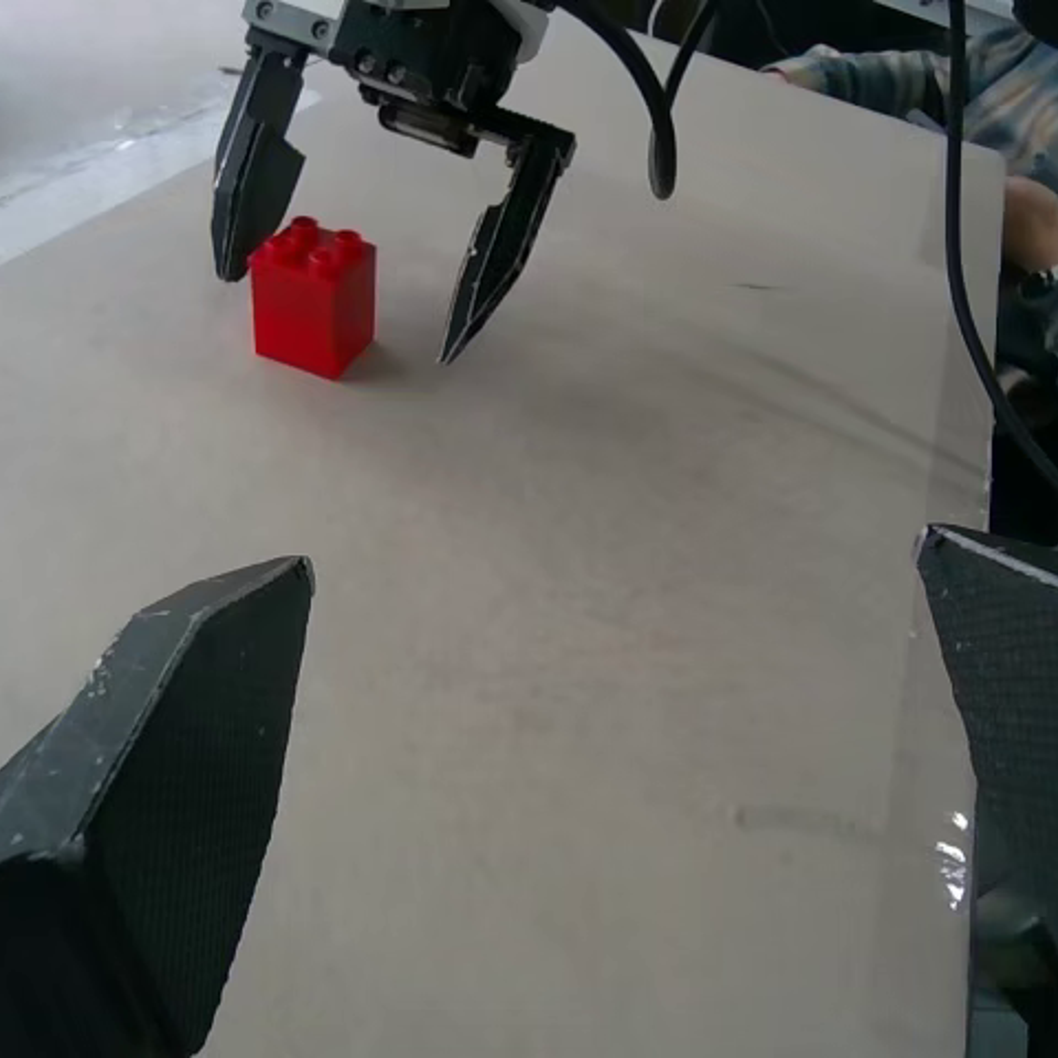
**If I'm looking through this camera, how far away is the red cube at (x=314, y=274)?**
27.6cm

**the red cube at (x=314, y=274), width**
3.9cm

